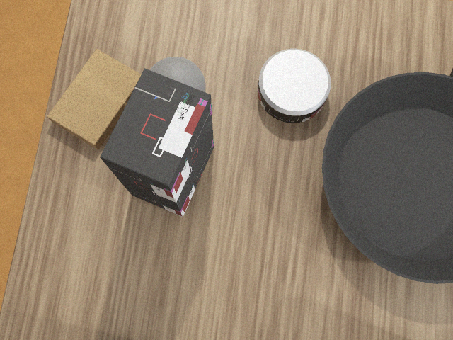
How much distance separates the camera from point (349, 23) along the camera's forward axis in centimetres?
67.9

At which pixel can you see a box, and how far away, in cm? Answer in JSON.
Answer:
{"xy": [95, 99], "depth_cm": 62.9}

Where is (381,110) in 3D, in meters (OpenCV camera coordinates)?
(0.188, -0.072, 0.644)

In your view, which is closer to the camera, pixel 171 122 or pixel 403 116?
pixel 171 122

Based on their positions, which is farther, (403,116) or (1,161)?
(1,161)

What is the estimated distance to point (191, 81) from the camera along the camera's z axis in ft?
1.93

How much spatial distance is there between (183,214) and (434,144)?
31.0cm

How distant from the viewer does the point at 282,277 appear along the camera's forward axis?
0.60 m

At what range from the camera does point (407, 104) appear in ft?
2.12

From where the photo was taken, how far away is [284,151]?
0.64 meters

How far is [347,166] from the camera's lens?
0.63 meters

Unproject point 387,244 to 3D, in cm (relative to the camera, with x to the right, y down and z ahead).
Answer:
(18.4, 8.5, 60.7)

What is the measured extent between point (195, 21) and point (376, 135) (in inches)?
10.59

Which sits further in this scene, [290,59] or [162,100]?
[290,59]

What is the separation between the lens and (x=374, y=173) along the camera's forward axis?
627mm

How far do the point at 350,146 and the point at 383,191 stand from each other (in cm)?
6.5

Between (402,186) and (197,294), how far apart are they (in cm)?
26.8

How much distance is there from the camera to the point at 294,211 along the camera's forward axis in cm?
61.9
